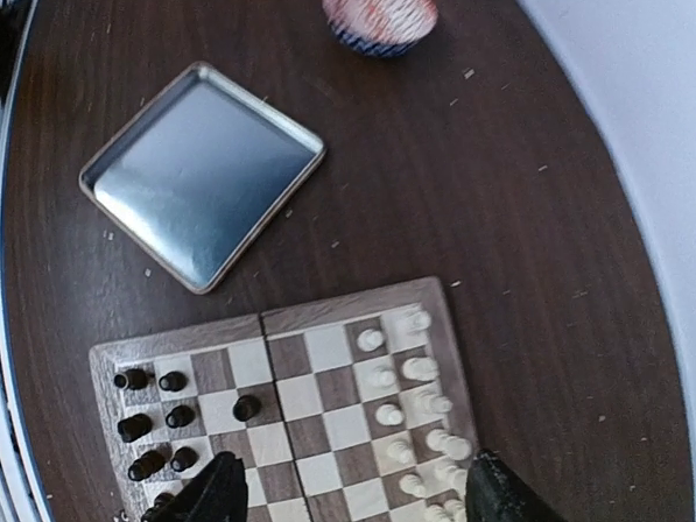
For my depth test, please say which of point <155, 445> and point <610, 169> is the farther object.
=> Point <610, 169>
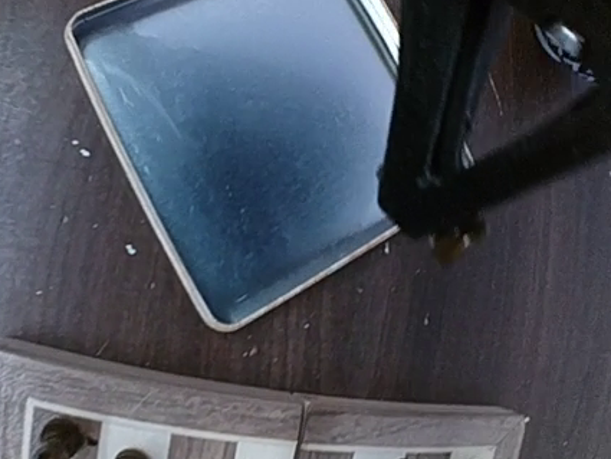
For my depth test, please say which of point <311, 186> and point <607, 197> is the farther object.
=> Point <607, 197>
